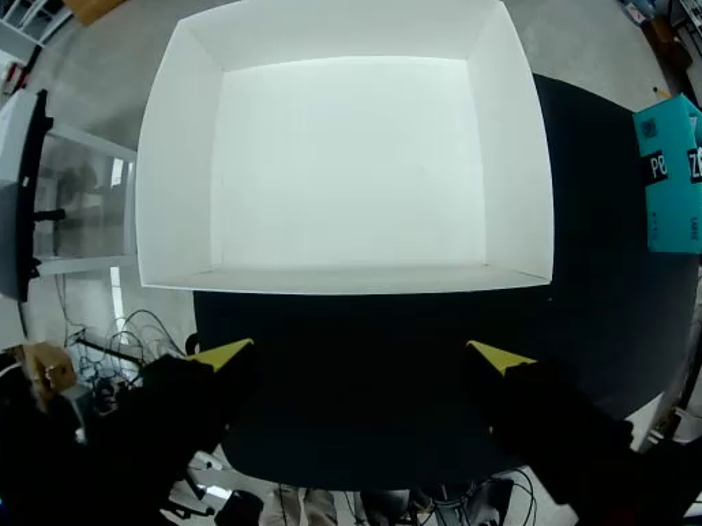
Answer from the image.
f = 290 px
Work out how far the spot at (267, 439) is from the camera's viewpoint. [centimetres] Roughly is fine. 38
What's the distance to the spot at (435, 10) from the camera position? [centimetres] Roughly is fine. 22
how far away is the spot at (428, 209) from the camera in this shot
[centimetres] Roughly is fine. 34
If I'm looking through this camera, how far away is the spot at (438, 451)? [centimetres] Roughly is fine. 37
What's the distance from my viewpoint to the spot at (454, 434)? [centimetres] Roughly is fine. 37
